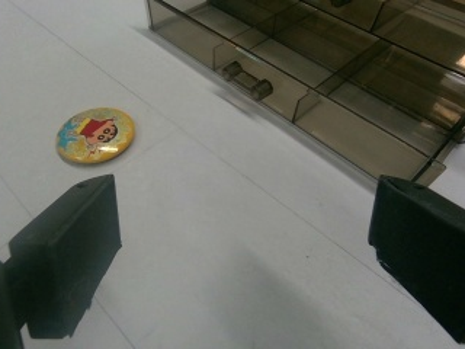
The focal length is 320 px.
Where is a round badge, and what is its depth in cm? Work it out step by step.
Pixel: (98, 133)
Opposite edges: (58, 135), (132, 135)
Apparent size = 132 - 58 = 74 px
Actual size ~ 4.1 cm
Distance = focal length * actual size / apparent size = 320 * 4.1 / 74 = 17.7 cm
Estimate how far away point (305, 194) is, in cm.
16.6
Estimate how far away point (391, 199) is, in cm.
8.2
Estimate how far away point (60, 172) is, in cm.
16.9
